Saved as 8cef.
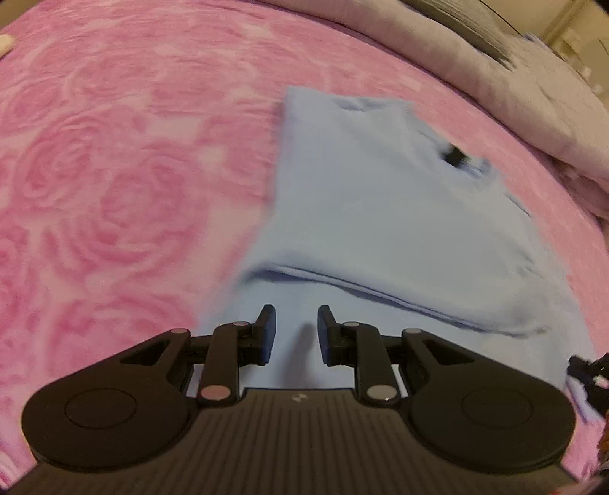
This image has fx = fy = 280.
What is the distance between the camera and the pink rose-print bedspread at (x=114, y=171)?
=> 19.2 cm.
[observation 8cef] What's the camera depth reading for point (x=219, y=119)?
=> 24.7 cm.
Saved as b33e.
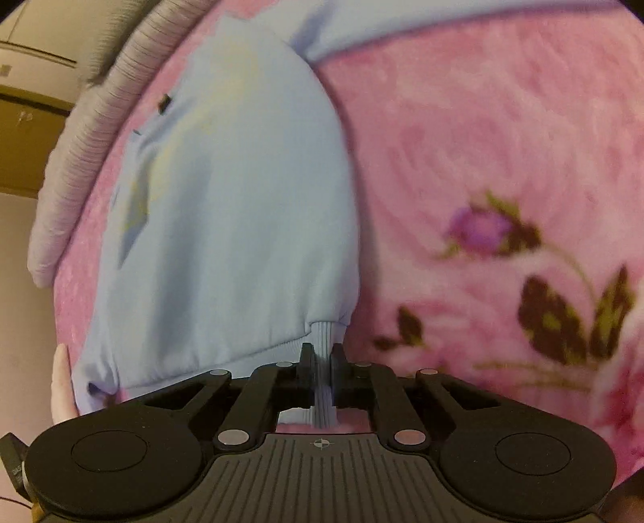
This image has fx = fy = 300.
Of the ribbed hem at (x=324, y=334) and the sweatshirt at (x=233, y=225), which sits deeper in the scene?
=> The sweatshirt.
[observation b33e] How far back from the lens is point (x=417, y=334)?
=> 15.4 cm.
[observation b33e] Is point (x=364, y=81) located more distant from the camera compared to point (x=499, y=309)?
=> Yep.
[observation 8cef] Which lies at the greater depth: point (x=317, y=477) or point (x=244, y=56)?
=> Point (x=244, y=56).
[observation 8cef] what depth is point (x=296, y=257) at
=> 20.4 cm.
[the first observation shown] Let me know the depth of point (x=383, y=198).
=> 26.8 cm.
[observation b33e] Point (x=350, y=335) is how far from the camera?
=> 15.4 cm.
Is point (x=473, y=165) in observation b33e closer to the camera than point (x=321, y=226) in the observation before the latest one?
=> Yep.
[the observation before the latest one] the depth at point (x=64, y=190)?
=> 16.9 cm.
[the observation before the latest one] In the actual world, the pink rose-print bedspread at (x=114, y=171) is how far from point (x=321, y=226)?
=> 18.0 cm.
